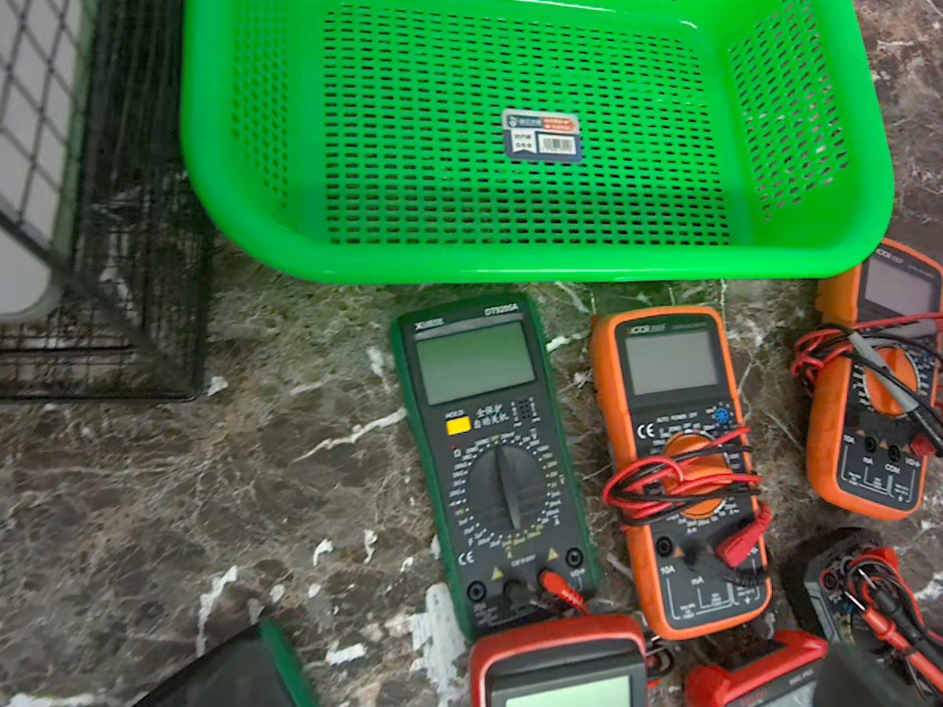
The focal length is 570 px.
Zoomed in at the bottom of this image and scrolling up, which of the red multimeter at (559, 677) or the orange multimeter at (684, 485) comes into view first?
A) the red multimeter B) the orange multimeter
A

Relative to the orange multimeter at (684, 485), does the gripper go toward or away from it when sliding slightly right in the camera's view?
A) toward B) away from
A

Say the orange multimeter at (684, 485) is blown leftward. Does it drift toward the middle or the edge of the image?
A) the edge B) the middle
B

